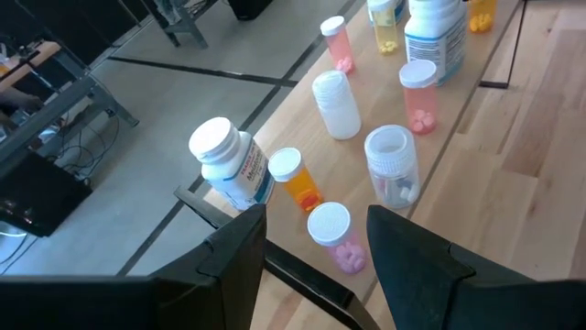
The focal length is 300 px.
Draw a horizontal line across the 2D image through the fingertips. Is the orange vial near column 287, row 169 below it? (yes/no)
no

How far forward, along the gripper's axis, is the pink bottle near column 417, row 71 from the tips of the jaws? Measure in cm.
~14.4 centimetres

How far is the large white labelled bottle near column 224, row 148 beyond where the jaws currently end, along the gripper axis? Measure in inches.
~4.9 inches

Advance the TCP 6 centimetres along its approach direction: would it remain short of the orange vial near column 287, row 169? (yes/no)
yes

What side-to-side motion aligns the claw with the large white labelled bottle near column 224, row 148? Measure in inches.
left by 2.6 inches

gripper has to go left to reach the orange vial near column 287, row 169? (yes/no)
yes

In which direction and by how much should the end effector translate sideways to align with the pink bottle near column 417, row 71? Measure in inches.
right by 3.3 inches

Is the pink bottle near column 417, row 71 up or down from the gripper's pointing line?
up

